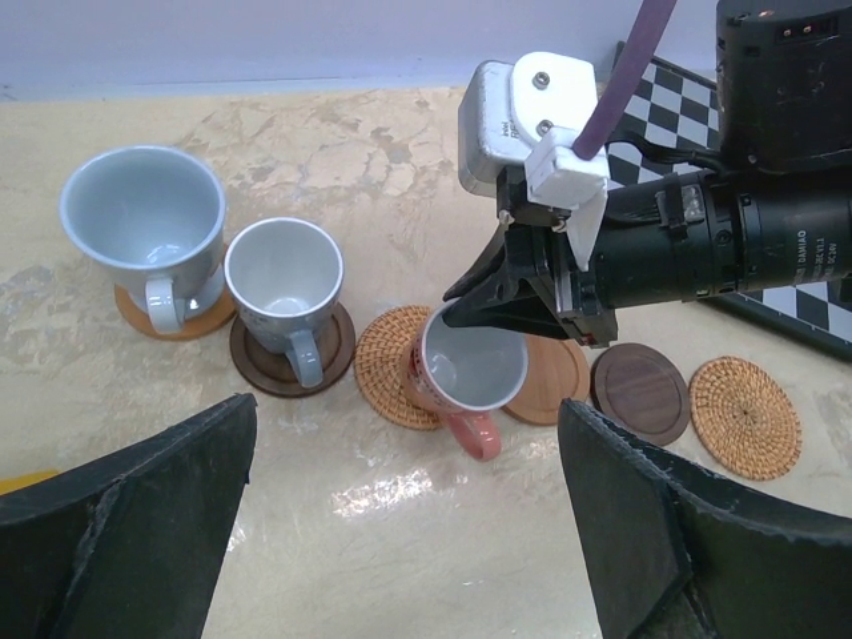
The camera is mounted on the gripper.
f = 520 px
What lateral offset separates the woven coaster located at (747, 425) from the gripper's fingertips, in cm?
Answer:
Around 27.5 cm right.
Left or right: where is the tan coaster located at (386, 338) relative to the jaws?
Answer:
Confirmed: left.
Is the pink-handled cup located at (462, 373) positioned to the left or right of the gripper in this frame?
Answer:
Easy: right.
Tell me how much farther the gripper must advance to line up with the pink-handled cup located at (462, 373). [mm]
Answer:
About 123 mm.
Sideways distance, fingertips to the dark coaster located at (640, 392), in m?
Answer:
Probably 0.180 m right.
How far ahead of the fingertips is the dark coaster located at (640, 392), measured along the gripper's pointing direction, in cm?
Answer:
Approximately 16.1 cm.
